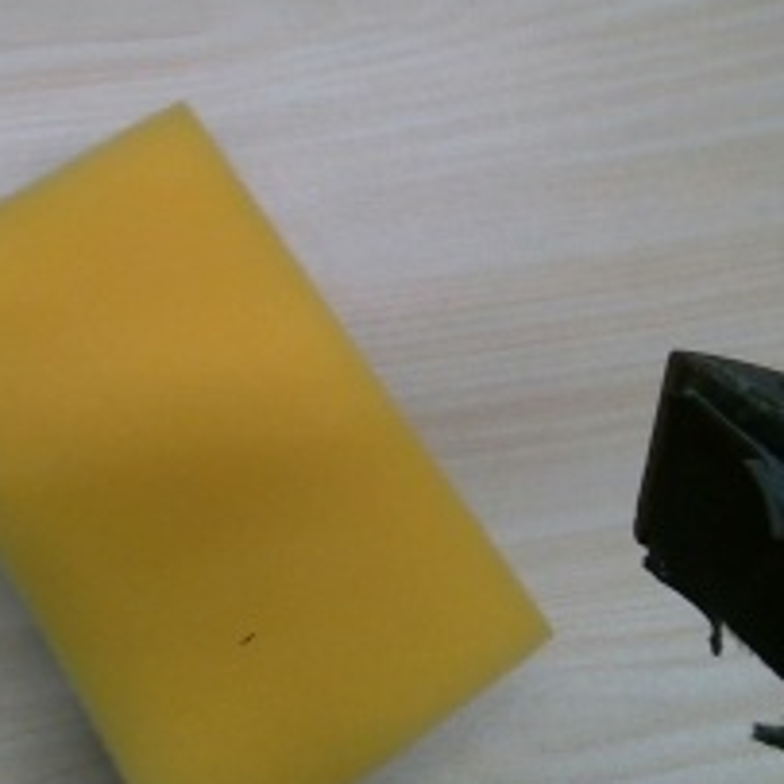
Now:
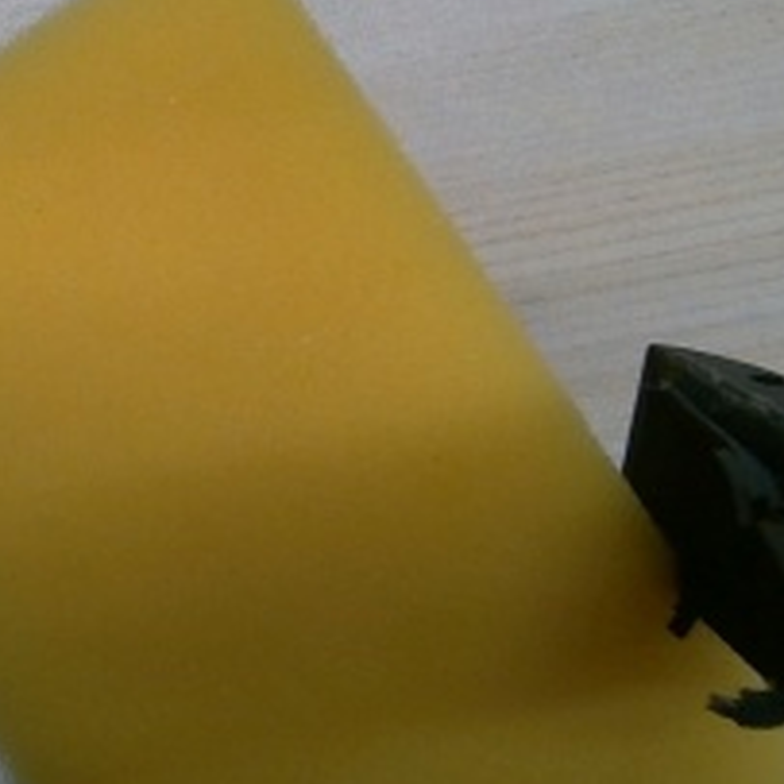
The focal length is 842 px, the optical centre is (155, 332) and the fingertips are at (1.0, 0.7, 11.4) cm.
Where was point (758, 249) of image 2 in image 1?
[528, 336]
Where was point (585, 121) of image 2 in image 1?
[412, 250]
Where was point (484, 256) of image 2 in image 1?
[346, 323]
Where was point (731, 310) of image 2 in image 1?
[511, 375]
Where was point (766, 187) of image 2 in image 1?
[530, 297]
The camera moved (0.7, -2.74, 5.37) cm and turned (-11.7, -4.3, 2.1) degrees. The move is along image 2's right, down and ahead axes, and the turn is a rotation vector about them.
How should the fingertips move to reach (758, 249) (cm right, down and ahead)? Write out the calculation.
Same point in image 1: (528, 336)
Lens distortion: small
With the camera's turn undone = (528, 336) rotated by (11.7, 4.3, -2.1) degrees = (613, 143)
Parallax in x = 613 - 758 = -145 px
Pixels from centre = 613 - 155 = 458 px
Depth = (focal length * move right - pixels from centre * move ahead) / parallax = (842 * 0.7 - 458 * 5.37) / (-145) = (589.4 - 2459.46) / (-145) = -1870.06 / (-145) = 12.9 cm
Right of the camera ~ 9.4 cm
Down from the camera ~ -1.3 cm
Offset = (right, down, depth) - fingertips = (9.4, -1.3, 12.9) - (1.0, 0.7, 11.4) = (8.4, -2.0, 1.5) cm
Would closing now pinch that exact spot? no
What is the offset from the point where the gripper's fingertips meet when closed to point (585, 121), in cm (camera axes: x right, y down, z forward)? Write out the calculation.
Same point in image 1: (412, 250)
Lens distortion: small
With the camera's turn undone = (412, 250) rotated by (11.7, 4.3, -2.1) degrees = (489, 54)
Parallax in x = 489 - 585 = -96 px
Pixels from centre = 489 - 155 = 334 px
Depth = (focal length * move right - pixels from centre * move ahead) / parallax = (842 * 0.7 - 334 * 5.37) / (-96) = (589.4 - 1793.58) / (-96) = -1204.18 / (-96) = 12.5 cm
Right of the camera = (x - centre x) * depth / focal length = (585 - 155) * 12.5 / 842 = 6.4 cm
Down from the camera = (y - centre y) * depth / focal length = (121 - 332) * 12.5 / 842 = -3.1 cm
Offset = (right, down, depth) - fingertips = (6.4, -3.1, 12.5) - (1.0, 0.7, 11.4) = (5.4, -3.8, 1.1) cm
Would closing now pinch that exact spot? no
